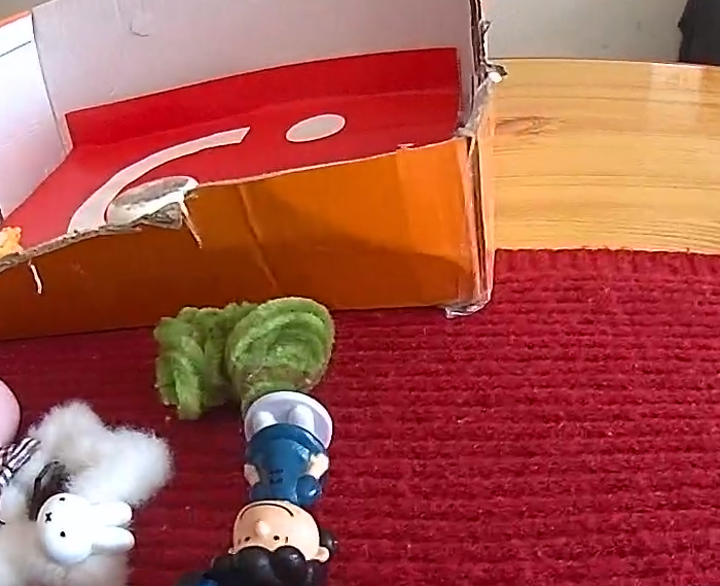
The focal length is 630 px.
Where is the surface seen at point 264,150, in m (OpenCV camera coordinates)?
(-0.051, -0.074, 0.325)

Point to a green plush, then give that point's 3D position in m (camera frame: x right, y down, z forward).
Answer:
(243, 352), at (-0.028, 0.014, 0.151)

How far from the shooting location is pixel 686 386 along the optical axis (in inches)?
5.85

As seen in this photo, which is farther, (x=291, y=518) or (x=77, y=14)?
(x=77, y=14)

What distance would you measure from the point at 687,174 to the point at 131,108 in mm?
320

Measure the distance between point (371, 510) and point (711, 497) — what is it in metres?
0.077

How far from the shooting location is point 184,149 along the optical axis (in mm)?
350

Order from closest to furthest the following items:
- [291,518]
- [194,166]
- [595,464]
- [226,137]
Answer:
[291,518] → [595,464] → [194,166] → [226,137]

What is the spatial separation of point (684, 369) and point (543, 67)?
0.321m

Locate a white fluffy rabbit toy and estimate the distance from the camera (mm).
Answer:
(68, 509), 124 mm

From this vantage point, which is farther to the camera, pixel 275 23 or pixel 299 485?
pixel 275 23

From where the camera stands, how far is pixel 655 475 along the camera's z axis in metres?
0.128

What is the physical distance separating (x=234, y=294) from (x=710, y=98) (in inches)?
13.00

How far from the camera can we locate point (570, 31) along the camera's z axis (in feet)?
3.853

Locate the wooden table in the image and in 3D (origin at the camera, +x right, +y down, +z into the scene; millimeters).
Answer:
(684, 148), at (159, -79, 286)

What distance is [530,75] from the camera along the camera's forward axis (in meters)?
0.402

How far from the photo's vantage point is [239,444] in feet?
0.520

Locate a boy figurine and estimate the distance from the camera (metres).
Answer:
[278, 509], 0.112 metres

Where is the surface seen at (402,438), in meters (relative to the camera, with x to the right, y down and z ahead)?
(0.010, 0.035, 0.152)

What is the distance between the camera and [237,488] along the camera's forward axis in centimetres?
14.7

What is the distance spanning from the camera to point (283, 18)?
0.341m
